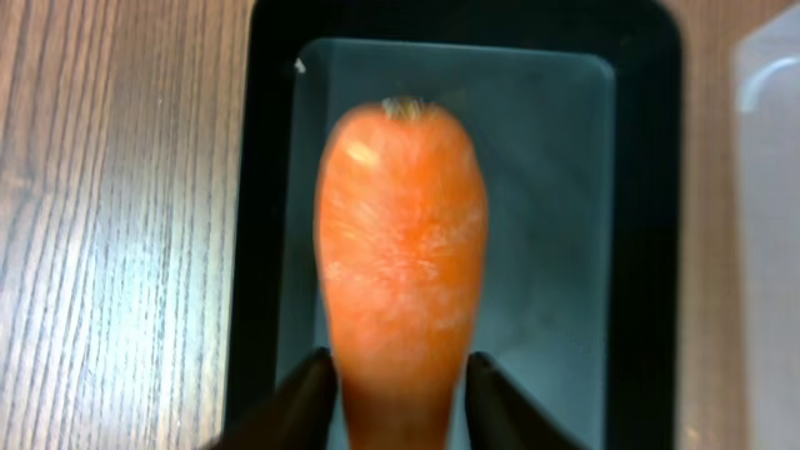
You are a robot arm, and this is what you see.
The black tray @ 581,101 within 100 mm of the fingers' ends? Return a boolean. false
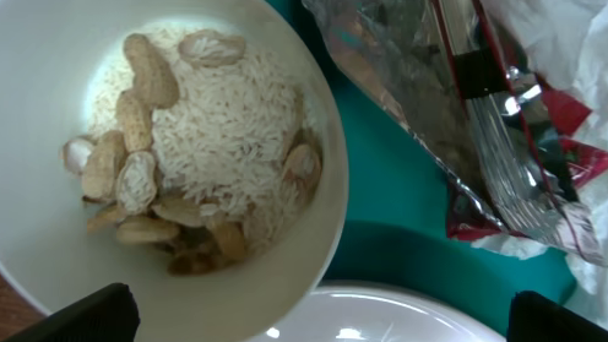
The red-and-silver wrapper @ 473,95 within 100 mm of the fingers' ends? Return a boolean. true
